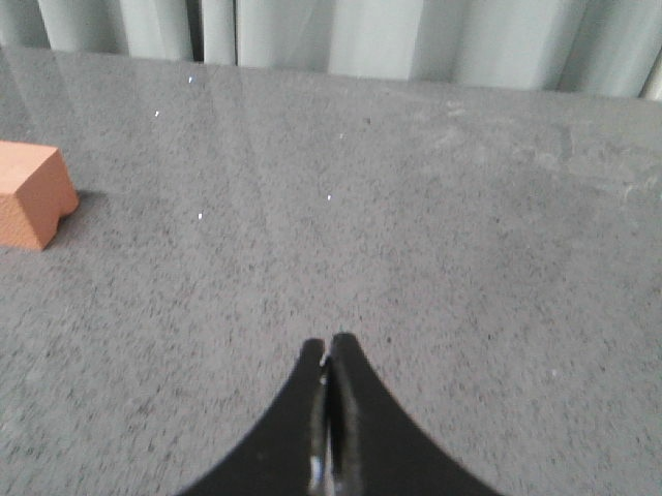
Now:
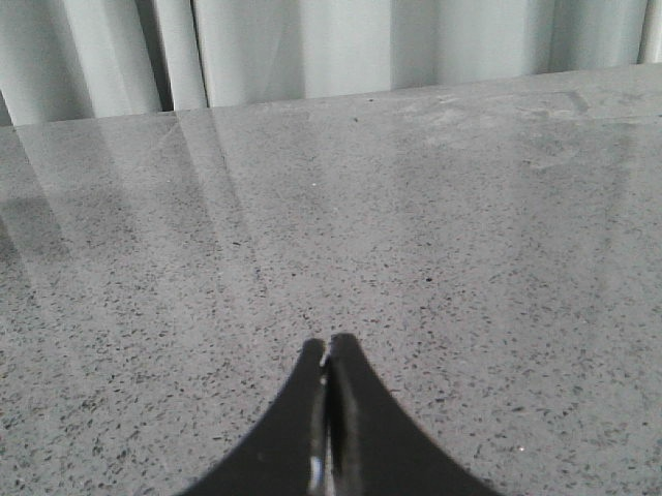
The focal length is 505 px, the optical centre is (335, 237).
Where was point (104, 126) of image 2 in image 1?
[137, 66]
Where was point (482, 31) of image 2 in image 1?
[504, 42]
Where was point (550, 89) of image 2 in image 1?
[549, 118]
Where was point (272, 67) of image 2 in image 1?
[301, 37]
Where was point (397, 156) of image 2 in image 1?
[395, 183]
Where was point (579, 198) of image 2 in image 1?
[521, 275]
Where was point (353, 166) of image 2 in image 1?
[355, 188]
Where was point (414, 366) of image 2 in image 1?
hidden
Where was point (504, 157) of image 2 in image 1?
[480, 208]
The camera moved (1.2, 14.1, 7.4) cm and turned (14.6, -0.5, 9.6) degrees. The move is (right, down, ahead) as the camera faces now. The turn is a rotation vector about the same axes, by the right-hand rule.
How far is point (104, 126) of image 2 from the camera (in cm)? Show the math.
In image 1: (137, 66)
Lens distortion: small
Corrected for the turn = (137, 66) rotated by (-14.6, 0.5, -9.6) degrees = (136, 233)
Parallax in y = 233 - 126 = 107 px
Pixels from centre = 233 - 237 = -4 px
Depth = (focal length · move down - pixels from centre · move ahead) / parallax = (505 · 14.1 - (-4) · 7.4) / 107 = (7120.5 - (-29.6)) / 107 = 7150.1 / 107 = 66.8 cm
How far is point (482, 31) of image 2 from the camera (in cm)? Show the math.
In image 1: (504, 42)
Lens distortion: small
Corrected for the turn = (504, 42) rotated by (-14.6, 0.5, -9.6) degrees = (475, 155)
Parallax in y = 155 - 31 = 124 px
Pixels from centre = 155 - 237 = -82 px
Depth = (focal length · move down - pixels from centre · move ahead) / parallax = (505 · 14.1 - (-82) · 7.4) / 124 = (7120.5 - (-606.8)) / 124 = 7727.3 / 124 = 62.3 cm
